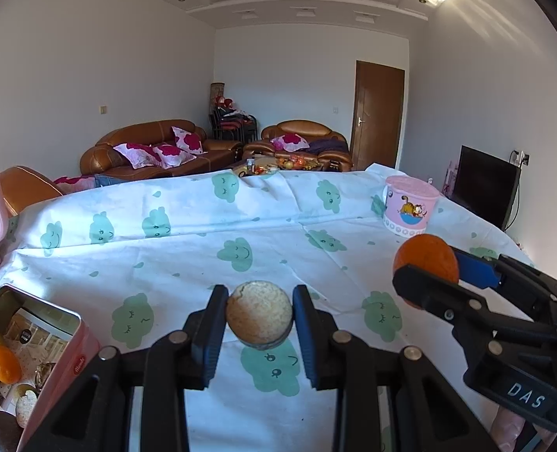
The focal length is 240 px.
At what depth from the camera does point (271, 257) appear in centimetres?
29.6

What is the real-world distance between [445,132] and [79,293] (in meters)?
3.346

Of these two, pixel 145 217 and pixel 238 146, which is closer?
pixel 145 217

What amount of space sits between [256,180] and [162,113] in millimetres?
3267

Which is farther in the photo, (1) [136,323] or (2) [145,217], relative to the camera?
(2) [145,217]

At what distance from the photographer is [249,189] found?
14.75 inches

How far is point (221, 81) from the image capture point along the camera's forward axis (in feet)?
12.694

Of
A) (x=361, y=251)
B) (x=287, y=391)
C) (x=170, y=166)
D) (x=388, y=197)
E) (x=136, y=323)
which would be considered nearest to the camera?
(x=287, y=391)

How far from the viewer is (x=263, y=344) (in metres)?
0.099

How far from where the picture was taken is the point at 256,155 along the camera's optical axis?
10.211 ft

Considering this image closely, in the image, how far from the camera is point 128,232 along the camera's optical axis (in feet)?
0.995

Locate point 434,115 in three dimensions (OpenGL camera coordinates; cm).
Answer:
(216.5, 150.2, -249.5)

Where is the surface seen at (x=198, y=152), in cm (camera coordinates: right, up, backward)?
(-99.8, 94.1, -279.3)

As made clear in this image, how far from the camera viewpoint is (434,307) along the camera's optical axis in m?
0.091

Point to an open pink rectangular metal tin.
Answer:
[21, 367]

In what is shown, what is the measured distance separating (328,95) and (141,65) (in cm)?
300.7

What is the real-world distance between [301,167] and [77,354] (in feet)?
6.612

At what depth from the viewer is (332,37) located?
318.1cm
